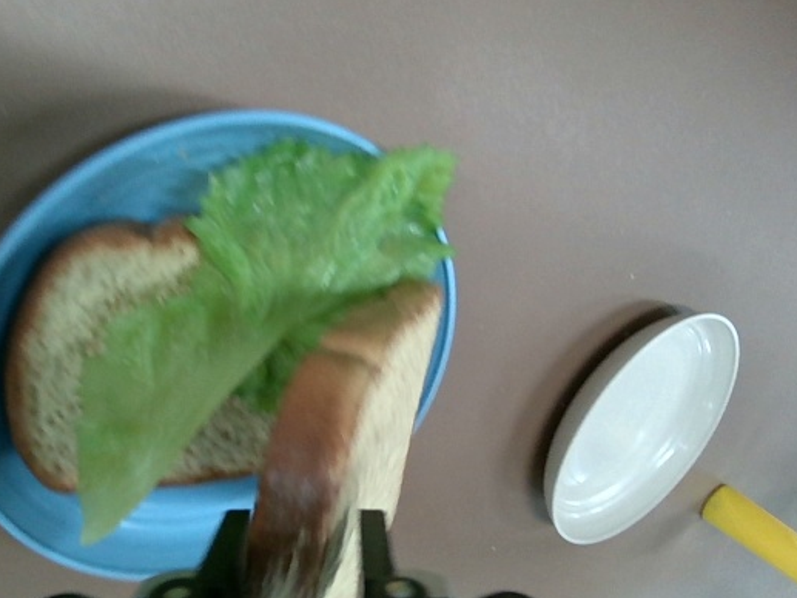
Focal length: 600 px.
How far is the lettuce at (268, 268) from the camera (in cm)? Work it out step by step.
Actual size ≈ 14.4 cm
Edge pixels: (79, 429), (410, 149)
Size in pixels = sqrt((410 - 79)^2 + (429 - 149)^2) = 434 px
Distance = focal length * actual size / size in pixels = 600 * 14.4 / 434 = 19.9 cm
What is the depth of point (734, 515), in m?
0.62
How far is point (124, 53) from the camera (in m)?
0.19
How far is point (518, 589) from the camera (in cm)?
50.5
